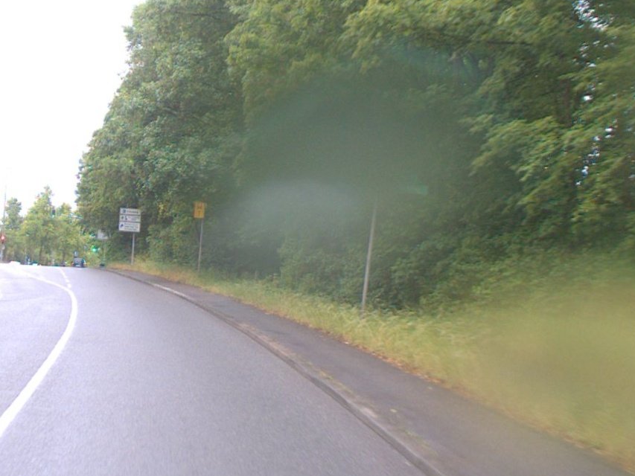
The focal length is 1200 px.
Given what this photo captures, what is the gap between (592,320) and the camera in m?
18.2

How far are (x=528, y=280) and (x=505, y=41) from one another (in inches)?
177

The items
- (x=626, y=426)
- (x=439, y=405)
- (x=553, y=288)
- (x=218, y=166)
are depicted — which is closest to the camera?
(x=626, y=426)

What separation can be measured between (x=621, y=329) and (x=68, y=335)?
29.7 ft

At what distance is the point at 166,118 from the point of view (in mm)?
49882

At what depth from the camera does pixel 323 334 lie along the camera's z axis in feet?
68.8

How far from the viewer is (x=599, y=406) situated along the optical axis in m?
9.81

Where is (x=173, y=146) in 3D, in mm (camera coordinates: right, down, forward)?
(-5979, -3623, 49438)

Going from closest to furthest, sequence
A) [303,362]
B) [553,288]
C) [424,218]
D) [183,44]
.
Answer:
[303,362] → [553,288] → [424,218] → [183,44]

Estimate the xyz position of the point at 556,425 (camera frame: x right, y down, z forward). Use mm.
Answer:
(2000, 1504, 10321)

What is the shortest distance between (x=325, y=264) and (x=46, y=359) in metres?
15.9

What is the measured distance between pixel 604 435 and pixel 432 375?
5.11 metres

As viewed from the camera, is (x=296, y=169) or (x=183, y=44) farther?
(x=183, y=44)

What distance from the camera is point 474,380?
1284cm

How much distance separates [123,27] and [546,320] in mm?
57597

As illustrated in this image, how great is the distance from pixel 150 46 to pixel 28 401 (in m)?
50.0

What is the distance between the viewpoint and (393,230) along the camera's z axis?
25591 mm

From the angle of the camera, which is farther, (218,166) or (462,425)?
(218,166)

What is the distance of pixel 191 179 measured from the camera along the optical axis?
47877 millimetres

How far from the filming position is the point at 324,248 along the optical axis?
30.5 meters

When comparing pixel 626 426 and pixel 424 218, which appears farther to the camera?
pixel 424 218

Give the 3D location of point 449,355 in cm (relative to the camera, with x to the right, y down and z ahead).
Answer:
(151, 129, 1405)

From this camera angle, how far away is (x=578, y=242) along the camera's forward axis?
23.2 metres
